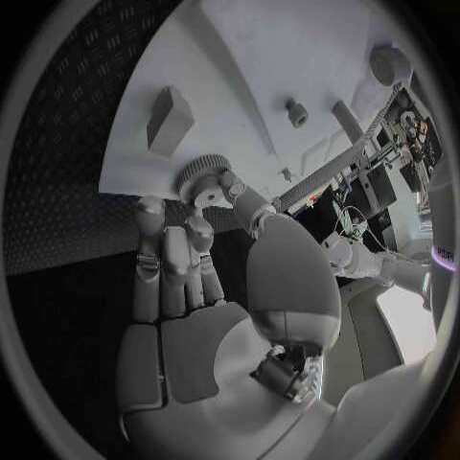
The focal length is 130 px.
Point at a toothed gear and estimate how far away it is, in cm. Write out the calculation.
Pixel: (213, 165)
Edges: (178, 191), (221, 156)
Span in pixels = √((221 − 178)² + (191 − 156)²) = 55 px
Actual span ≈ 4.7 cm
Depth = focal length × actual span / span in pixels = 130 × 4.7 / 55 = 11.1 cm
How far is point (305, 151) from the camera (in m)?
0.18
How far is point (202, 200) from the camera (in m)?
0.12
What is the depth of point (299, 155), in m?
0.18
